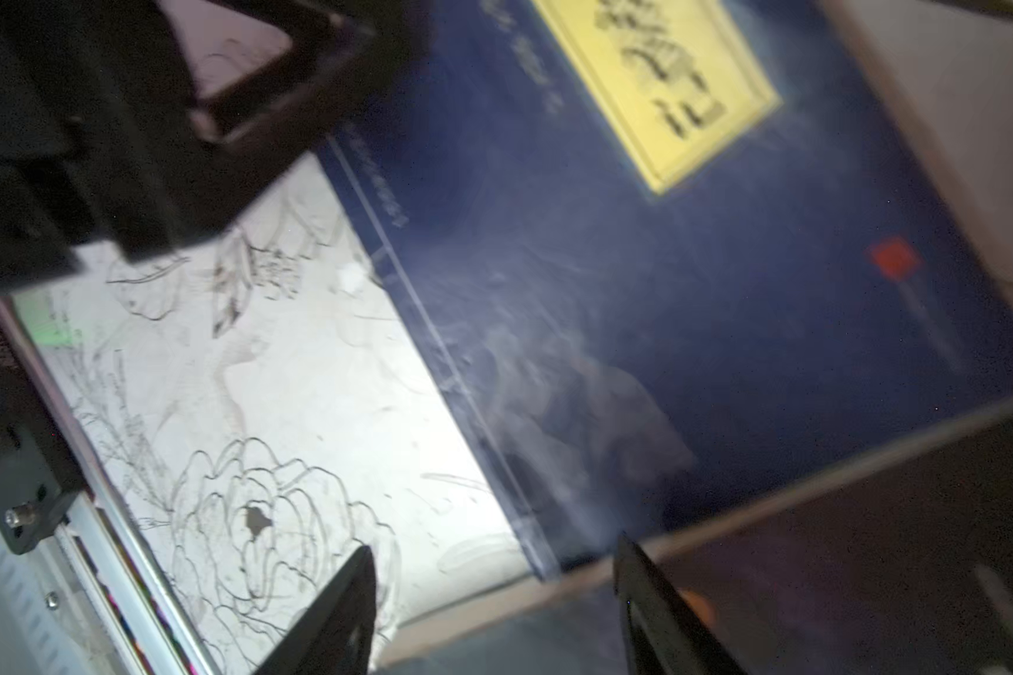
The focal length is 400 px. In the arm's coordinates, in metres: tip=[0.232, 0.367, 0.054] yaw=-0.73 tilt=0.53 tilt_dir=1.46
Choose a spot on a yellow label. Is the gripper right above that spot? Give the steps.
Yellow label: pixel (663, 60)
Spot straight below the gripper: (530, 495)
Error right in the image ≈ 0.038 m
Error up in the image ≈ 0.115 m
Image right, in the arm's axes = (cos(yaw), sin(yaw)) = (cos(-0.73), sin(-0.73)) = (0.745, -0.667)
Image up, in the arm's axes = (-sin(yaw), cos(yaw)) = (0.667, 0.745)
Move = error right * image right + error up * image up = 0.038 * (0.745, -0.667) + 0.115 * (0.667, 0.745) = (0.105, 0.060) m
Goal = tip + move = (0.232, 0.367) + (0.105, 0.060) = (0.337, 0.427) m
Distance to move = sqrt(0.105^2 + 0.060^2) = 0.121 m
Lined up (within 0.02 m)? 0.121 >= 0.02, so no
